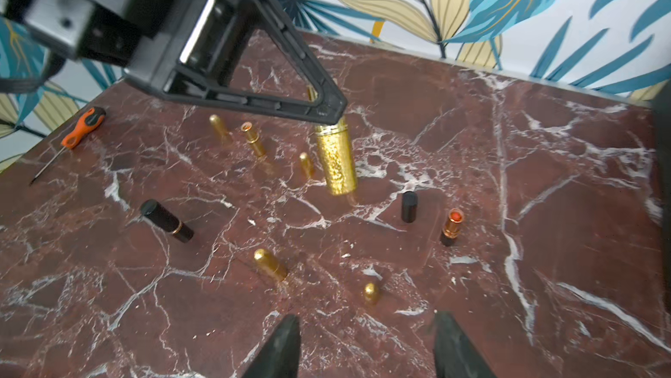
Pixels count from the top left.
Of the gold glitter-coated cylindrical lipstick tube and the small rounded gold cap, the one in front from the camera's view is the gold glitter-coated cylindrical lipstick tube.
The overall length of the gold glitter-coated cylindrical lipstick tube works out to 4.0 centimeters.
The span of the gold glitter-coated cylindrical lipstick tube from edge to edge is 1.8 centimeters.
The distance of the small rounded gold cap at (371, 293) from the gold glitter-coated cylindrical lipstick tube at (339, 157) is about 20.5 centimeters.
